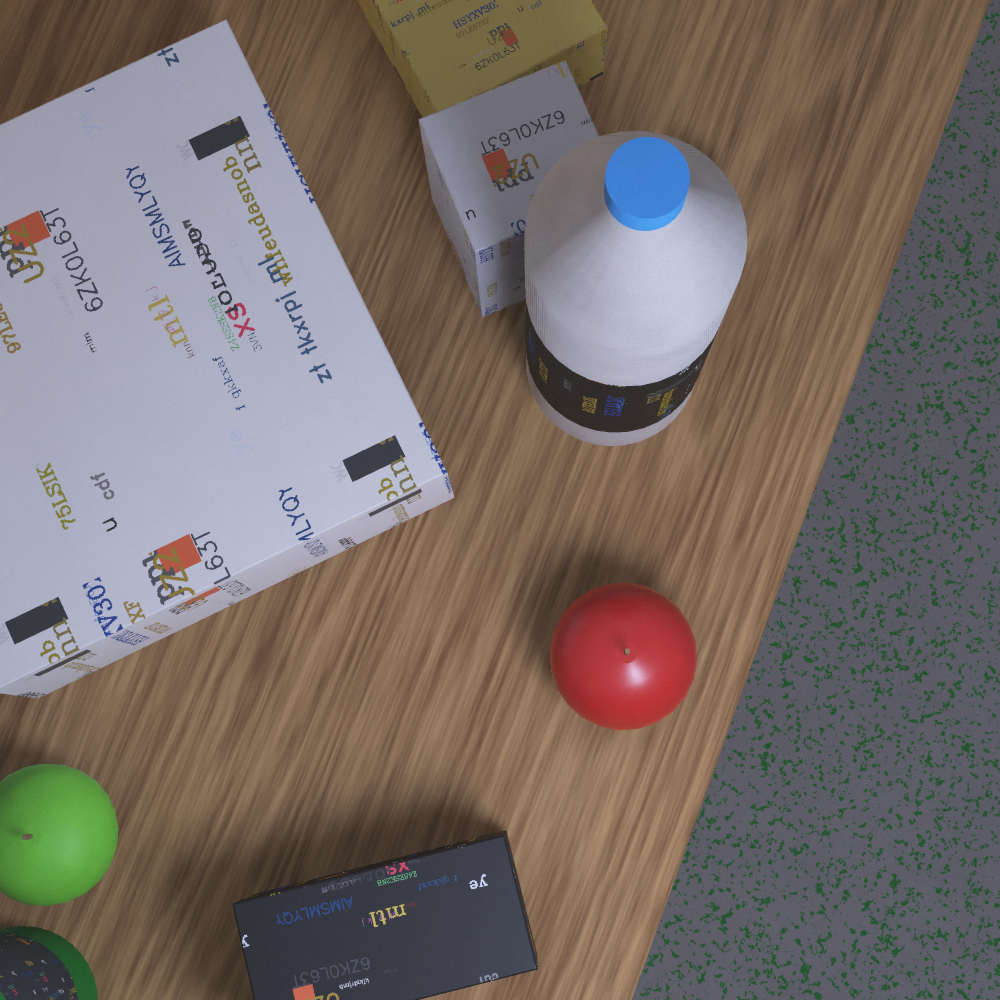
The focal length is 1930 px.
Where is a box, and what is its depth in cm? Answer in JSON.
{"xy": [391, 927], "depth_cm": 88.4}
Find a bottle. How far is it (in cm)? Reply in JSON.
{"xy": [627, 282], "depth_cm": 72.4}
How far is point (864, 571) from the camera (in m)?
1.717
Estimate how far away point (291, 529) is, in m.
0.895
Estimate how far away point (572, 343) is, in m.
0.782
